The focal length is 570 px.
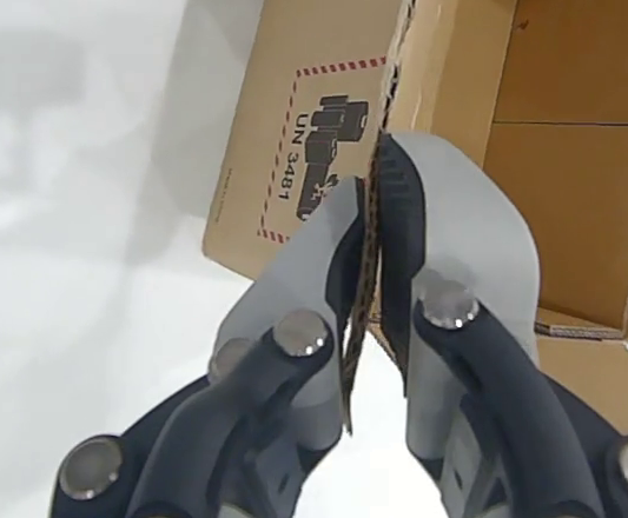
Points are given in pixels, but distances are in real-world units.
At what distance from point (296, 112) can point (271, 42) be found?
7.1 centimetres

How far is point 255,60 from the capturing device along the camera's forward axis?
0.34m

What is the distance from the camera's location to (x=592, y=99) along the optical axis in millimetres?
377

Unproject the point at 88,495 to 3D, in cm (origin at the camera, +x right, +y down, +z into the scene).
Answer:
(-2.8, 2.9, 8.0)

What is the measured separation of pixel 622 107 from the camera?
1.159ft

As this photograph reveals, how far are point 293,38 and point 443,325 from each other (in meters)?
0.25

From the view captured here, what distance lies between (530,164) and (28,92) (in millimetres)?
334

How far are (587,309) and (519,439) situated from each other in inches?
13.15

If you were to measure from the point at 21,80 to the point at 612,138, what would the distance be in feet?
1.17

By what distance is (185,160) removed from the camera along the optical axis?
0.35 meters

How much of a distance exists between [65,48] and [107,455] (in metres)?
0.28

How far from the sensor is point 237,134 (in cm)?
34.5

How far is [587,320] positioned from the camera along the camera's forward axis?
370mm

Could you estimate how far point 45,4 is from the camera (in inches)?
11.38

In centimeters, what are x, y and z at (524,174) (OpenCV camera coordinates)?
(15.7, -5.6, 42.5)

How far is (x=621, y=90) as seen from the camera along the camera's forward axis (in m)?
0.36

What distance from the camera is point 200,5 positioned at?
33.1 cm

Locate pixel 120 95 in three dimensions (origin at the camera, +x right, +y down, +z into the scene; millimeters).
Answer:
(-113, -88, 322)
